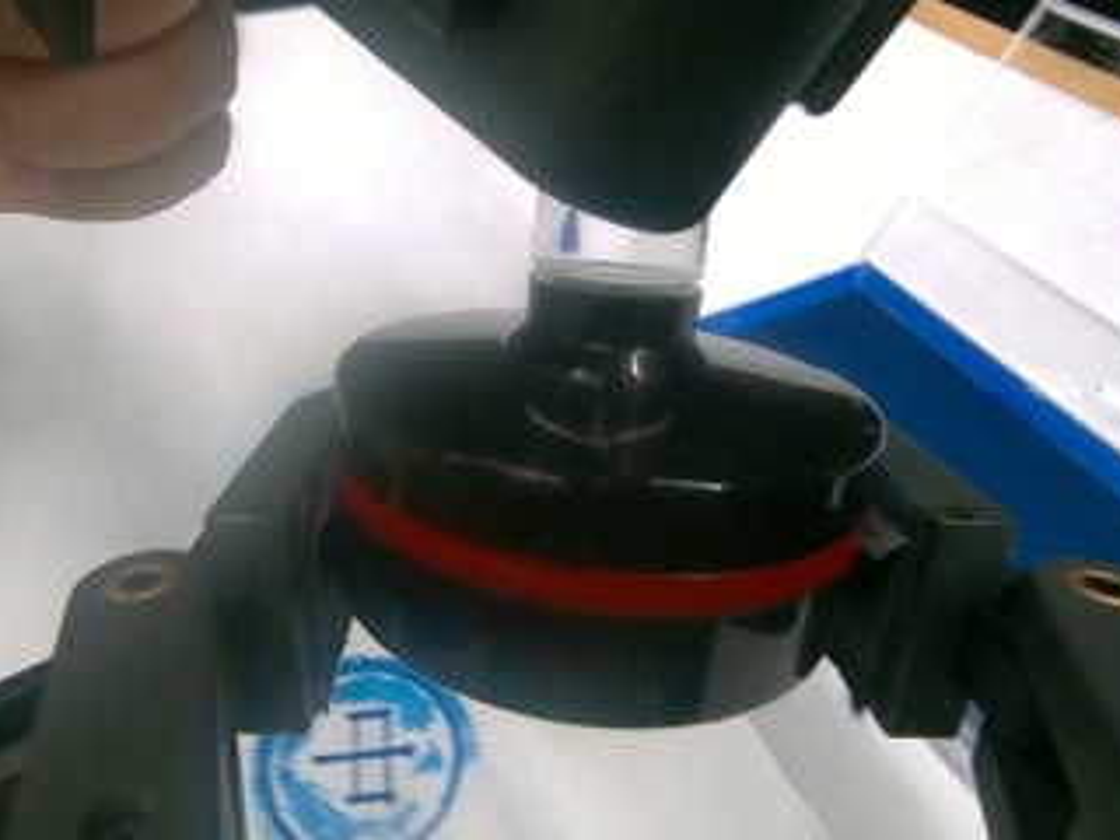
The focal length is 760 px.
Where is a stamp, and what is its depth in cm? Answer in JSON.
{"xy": [355, 778], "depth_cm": 15.1}
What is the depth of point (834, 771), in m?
0.155
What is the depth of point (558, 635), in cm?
6.3
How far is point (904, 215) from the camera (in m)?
0.297
